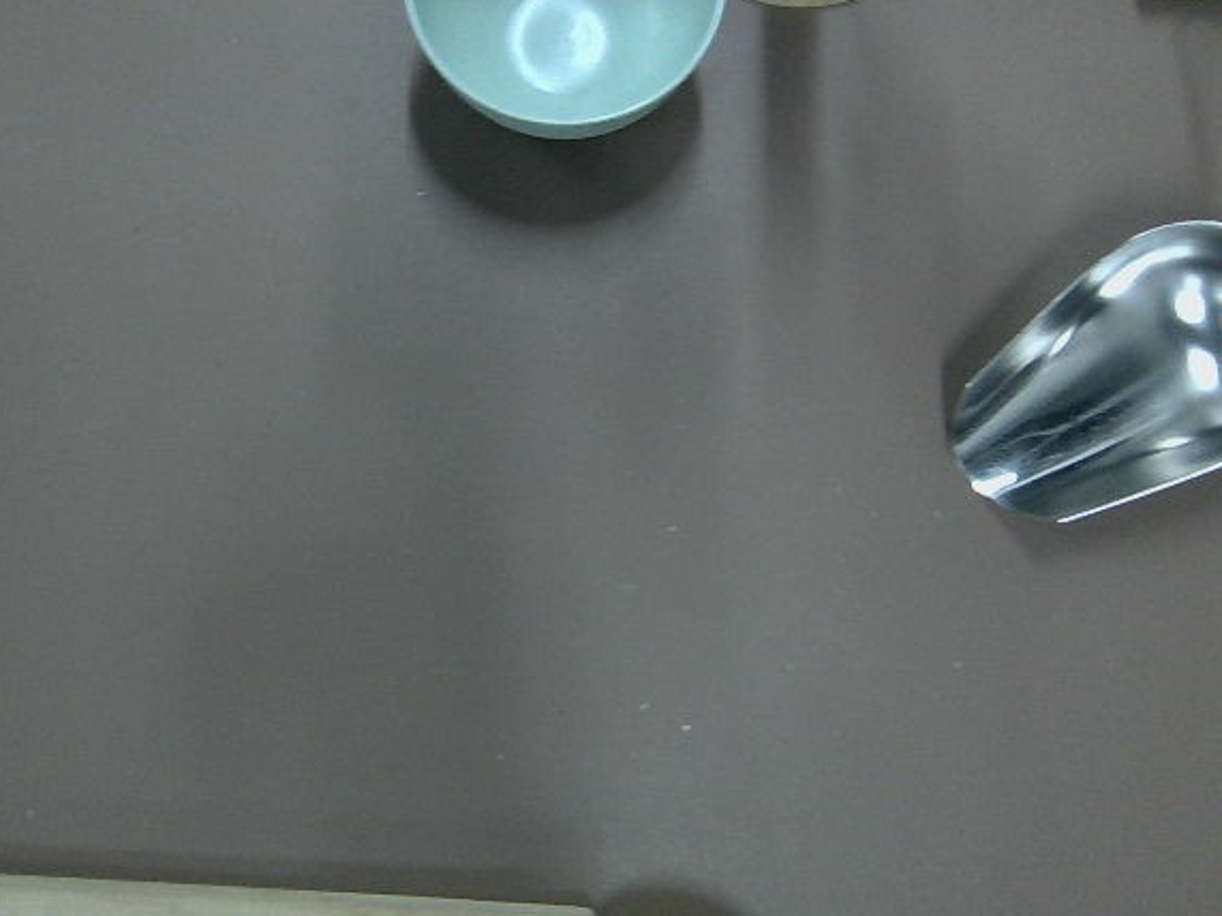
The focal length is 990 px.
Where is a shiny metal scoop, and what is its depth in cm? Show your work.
Location: (1096, 411)
Endpoints: (1068, 288), (1144, 492)
Apparent size = sqrt((1144 - 1068)^2 + (492 - 288)^2) = 218 px
Real size ≈ 9.0 cm
Depth = focal length * real size / apparent size = 990 * 9.0 / 218 = 40.9 cm
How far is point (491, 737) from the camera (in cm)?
41.7
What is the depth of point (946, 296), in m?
0.443
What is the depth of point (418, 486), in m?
0.434
